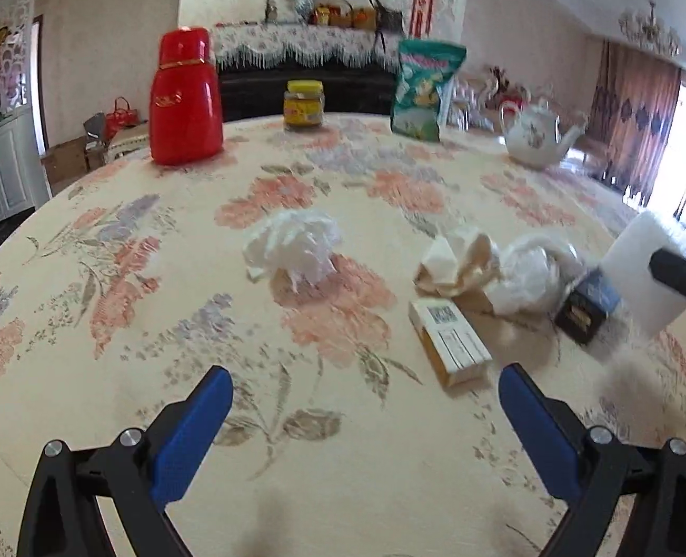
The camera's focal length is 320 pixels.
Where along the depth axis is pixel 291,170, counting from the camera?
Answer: In this image, the depth of pixel 291,170 is roughly 0.453 m.
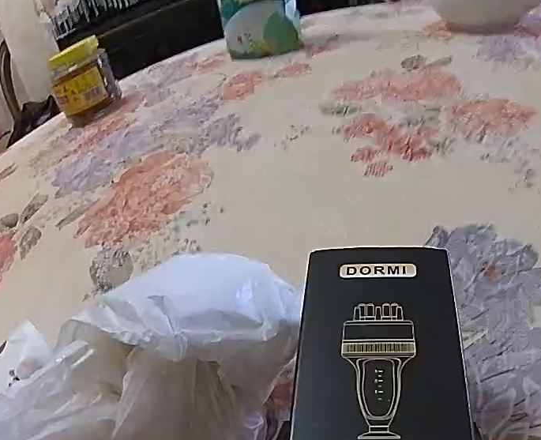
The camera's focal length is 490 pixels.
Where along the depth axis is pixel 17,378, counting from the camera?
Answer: In this image, the depth of pixel 17,378 is roughly 0.153 m.
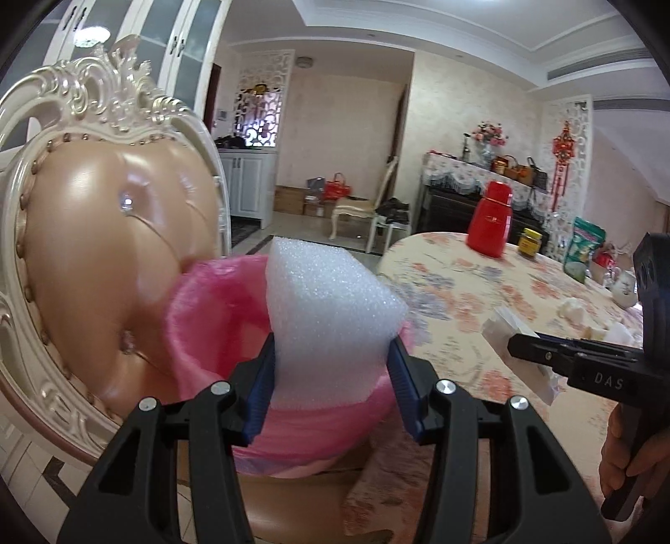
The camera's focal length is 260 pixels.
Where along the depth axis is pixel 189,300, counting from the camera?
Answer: In this image, the depth of pixel 189,300 is roughly 0.231 m.
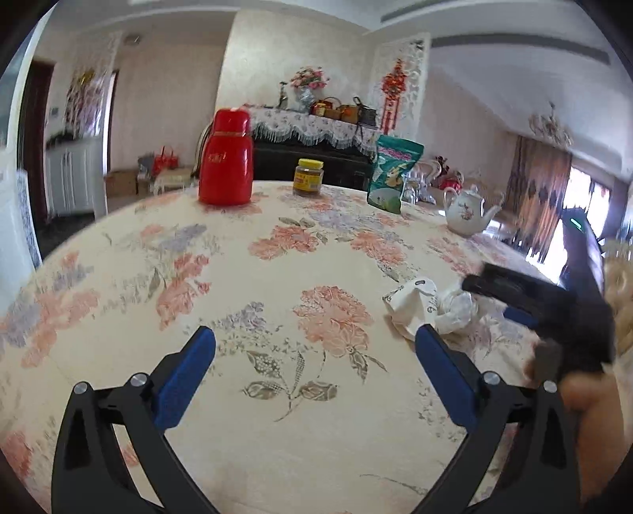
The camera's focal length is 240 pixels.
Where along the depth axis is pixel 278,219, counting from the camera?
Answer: In this image, the depth of pixel 278,219 is roughly 0.515 m.
